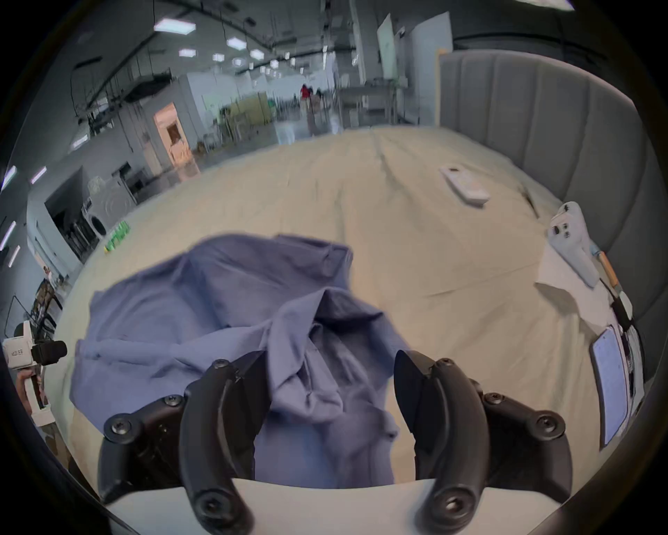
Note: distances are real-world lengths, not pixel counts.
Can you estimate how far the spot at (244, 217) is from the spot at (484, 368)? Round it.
16 inches
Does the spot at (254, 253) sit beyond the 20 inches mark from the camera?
no
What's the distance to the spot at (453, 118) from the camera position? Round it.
19 inches
